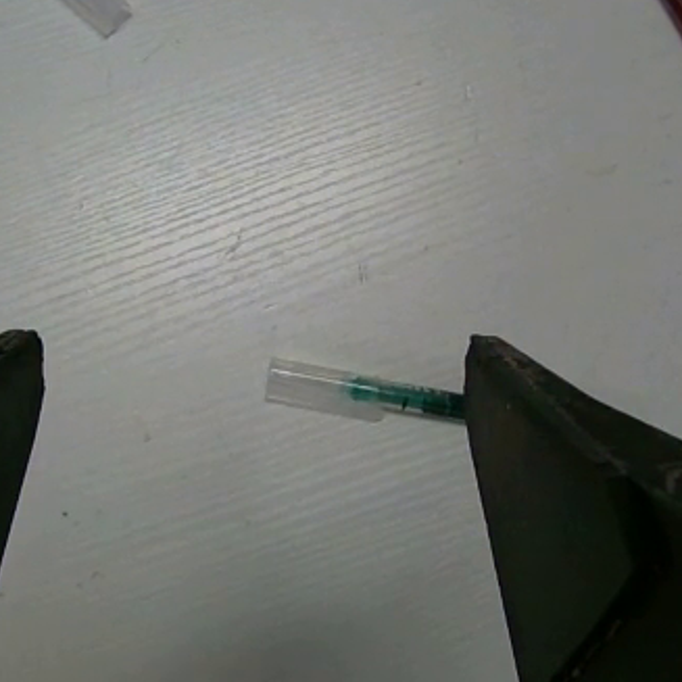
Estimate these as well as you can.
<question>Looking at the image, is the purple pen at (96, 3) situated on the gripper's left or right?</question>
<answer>left</answer>
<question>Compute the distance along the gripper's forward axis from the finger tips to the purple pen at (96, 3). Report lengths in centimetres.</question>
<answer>~19.7 centimetres</answer>
